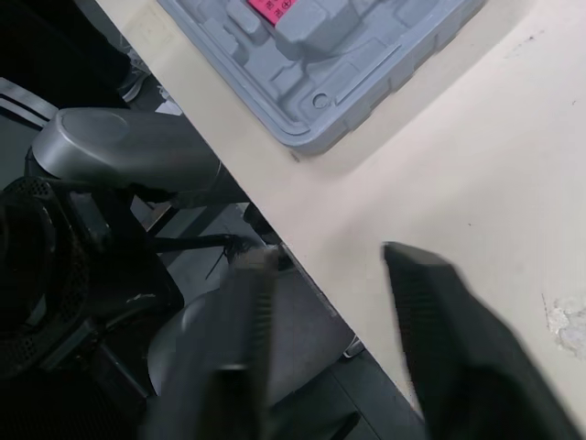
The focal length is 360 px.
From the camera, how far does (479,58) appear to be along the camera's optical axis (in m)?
0.155

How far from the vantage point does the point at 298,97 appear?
6.80 inches

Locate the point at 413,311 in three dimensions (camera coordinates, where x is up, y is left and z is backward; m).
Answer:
(-0.019, -0.026, -0.080)

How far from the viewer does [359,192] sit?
165 mm

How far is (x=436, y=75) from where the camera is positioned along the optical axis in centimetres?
16.0

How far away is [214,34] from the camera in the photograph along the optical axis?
191 mm

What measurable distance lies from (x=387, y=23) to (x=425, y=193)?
80 millimetres

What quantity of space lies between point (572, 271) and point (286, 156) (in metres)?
0.129

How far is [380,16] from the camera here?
0.163 meters

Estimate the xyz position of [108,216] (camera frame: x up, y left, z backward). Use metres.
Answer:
(0.006, 0.137, -0.261)

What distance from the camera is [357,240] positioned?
162 millimetres

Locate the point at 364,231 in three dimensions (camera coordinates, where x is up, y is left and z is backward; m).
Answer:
(-0.003, -0.031, -0.161)

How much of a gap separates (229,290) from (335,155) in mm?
116

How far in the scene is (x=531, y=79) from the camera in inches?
5.75

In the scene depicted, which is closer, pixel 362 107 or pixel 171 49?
pixel 362 107

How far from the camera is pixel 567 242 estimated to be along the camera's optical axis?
5.22 inches

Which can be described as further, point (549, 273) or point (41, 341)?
point (41, 341)

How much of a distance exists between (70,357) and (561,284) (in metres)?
0.274

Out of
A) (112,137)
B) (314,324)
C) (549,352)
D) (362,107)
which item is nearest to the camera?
(549,352)

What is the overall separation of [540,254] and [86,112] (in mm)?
376

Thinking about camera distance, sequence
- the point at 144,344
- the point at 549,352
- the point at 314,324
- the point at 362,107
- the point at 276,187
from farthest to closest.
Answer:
the point at 314,324, the point at 144,344, the point at 276,187, the point at 362,107, the point at 549,352

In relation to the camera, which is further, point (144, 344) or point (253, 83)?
point (144, 344)

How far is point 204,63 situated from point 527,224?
0.615ft
